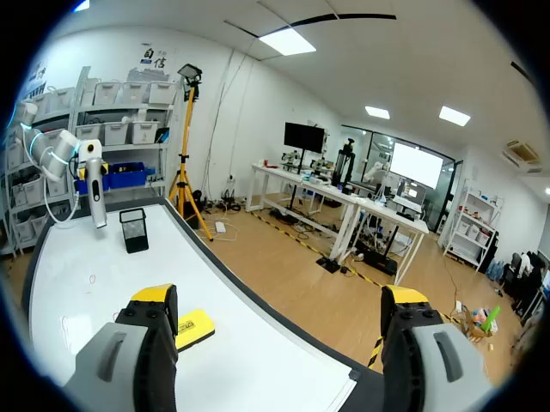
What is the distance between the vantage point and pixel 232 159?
2.843 meters

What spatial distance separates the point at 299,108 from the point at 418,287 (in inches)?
158.29

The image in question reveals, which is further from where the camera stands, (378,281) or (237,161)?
(237,161)

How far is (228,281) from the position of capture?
385 millimetres

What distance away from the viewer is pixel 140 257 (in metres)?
0.364

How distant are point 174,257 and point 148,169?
1.742 metres

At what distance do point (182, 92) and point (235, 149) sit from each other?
51.67 inches

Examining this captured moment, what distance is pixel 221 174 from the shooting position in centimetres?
278.2

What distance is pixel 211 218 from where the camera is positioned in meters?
2.318

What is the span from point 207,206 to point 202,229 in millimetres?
689

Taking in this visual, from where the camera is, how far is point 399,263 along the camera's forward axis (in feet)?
6.582

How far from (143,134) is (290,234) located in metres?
2.129

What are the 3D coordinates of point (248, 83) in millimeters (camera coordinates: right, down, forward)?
(-517, -2131, 2486)

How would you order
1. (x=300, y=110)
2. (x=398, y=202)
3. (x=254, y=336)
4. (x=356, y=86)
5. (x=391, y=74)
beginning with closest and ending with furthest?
1. (x=254, y=336)
2. (x=398, y=202)
3. (x=391, y=74)
4. (x=356, y=86)
5. (x=300, y=110)

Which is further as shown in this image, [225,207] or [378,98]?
[378,98]

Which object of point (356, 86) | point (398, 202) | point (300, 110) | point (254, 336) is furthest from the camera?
point (300, 110)

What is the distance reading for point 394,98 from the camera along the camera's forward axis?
2.587 meters

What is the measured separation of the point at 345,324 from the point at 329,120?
5083mm

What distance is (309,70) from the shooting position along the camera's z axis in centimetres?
265.1

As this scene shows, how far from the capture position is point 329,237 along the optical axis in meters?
2.506

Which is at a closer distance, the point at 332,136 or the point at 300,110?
the point at 300,110

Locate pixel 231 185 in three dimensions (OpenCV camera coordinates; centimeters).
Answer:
(-81.9, -41.4, 301.2)

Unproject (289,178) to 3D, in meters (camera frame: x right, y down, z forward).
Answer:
(0.115, -0.378, 2.124)
